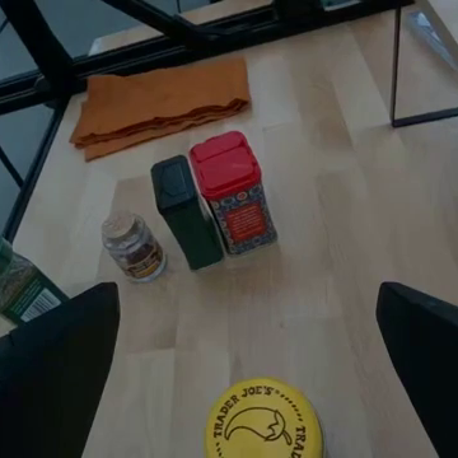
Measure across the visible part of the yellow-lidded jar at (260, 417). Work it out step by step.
Real size ≈ 4.5 cm
Edge pixels: (209, 417), (317, 417)
Apparent size = 317 - 209 = 108 px
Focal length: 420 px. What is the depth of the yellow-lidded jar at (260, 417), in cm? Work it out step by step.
Depth = focal length * real size / apparent size = 420 * 4.5 / 108 = 17.5 cm
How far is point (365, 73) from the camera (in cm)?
47.5
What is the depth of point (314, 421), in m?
0.166
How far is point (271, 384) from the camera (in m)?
0.178
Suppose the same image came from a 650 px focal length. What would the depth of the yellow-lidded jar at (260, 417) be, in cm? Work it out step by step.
Depth = focal length * real size / apparent size = 650 * 4.5 / 108 = 27.1 cm
